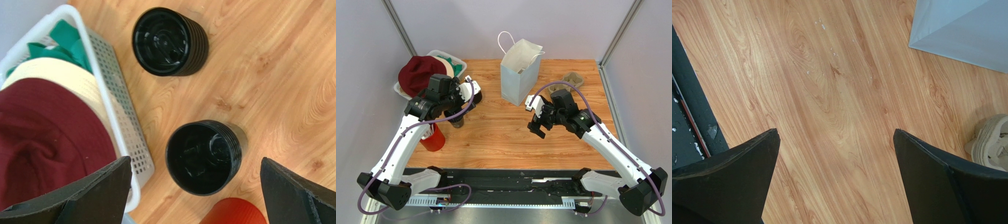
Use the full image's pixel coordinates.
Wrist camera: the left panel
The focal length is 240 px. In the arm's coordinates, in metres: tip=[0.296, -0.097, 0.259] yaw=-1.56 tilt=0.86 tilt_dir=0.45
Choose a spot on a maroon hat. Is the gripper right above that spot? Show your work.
Maroon hat: pixel (30, 144)
Going straight down, the gripper lands at: (269, 130)
Error right in the image: about -0.262 m
Error up in the image: about -0.014 m
Image right, in the arm's axes = (cos(yaw), sin(yaw)) = (cos(-1.56), sin(-1.56)) = (0.011, -1.000)
Image up, in the arm's axes = (-sin(yaw), cos(yaw)) = (1.000, 0.011)
Move = error right * image right + error up * image up = -0.262 * (0.011, -1.000) + (-0.014) * (1.000, 0.011) = (-0.017, 0.262) m
New position = tip + move = (0.296, -0.097) + (-0.017, 0.262) = (0.279, 0.165) m
Distance to move = sqrt((-0.017)^2 + 0.262^2) = 0.263 m
Lined up (within 0.02 m)? 0.263 >= 0.02, so no
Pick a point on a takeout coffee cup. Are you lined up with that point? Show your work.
Takeout coffee cup: pixel (204, 157)
Going straight down, the gripper lands at: (269, 130)
Error right in the image: about -0.079 m
Error up in the image: about -0.038 m
Image right, in the arm's axes = (cos(yaw), sin(yaw)) = (cos(-1.56), sin(-1.56)) = (0.011, -1.000)
Image up, in the arm's axes = (-sin(yaw), cos(yaw)) = (1.000, 0.011)
Move = error right * image right + error up * image up = -0.079 * (0.011, -1.000) + (-0.038) * (1.000, 0.011) = (-0.039, 0.079) m
New position = tip + move = (0.296, -0.097) + (-0.039, 0.079) = (0.257, -0.018) m
Distance to move = sqrt((-0.039)^2 + 0.079^2) = 0.088 m
Lined up (within 0.02 m)? 0.088 >= 0.02, so no
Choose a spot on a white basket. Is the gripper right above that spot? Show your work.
White basket: pixel (118, 127)
Going straight down, the gripper lands at: (269, 130)
Error right in the image: about -0.204 m
Error up in the image: about 0.003 m
Image right, in the arm's axes = (cos(yaw), sin(yaw)) = (cos(-1.56), sin(-1.56)) = (0.011, -1.000)
Image up, in the arm's axes = (-sin(yaw), cos(yaw)) = (1.000, 0.011)
Move = error right * image right + error up * image up = -0.204 * (0.011, -1.000) + 0.003 * (1.000, 0.011) = (0.001, 0.204) m
New position = tip + move = (0.296, -0.097) + (0.001, 0.204) = (0.297, 0.107) m
Distance to move = sqrt(0.001^2 + 0.204^2) = 0.204 m
Lined up (within 0.02 m)? 0.204 >= 0.02, so no
